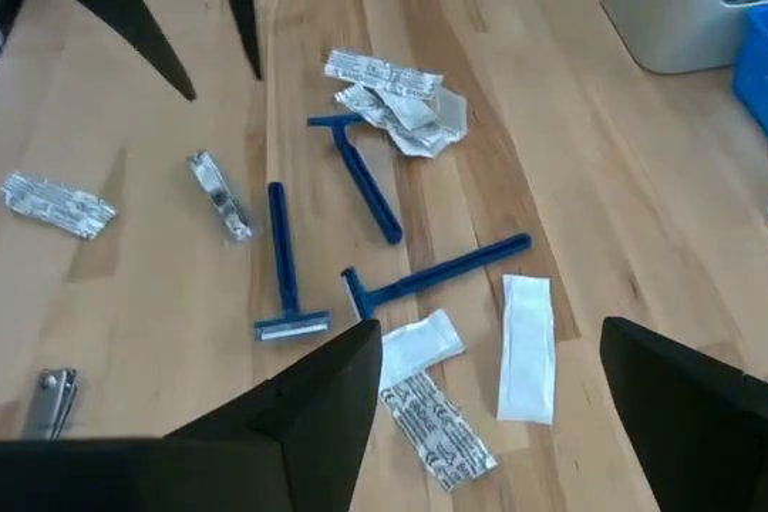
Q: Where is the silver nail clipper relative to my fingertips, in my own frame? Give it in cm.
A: 21.9 centimeters to the left; 9.2 centimeters down; 10.2 centimeters forward
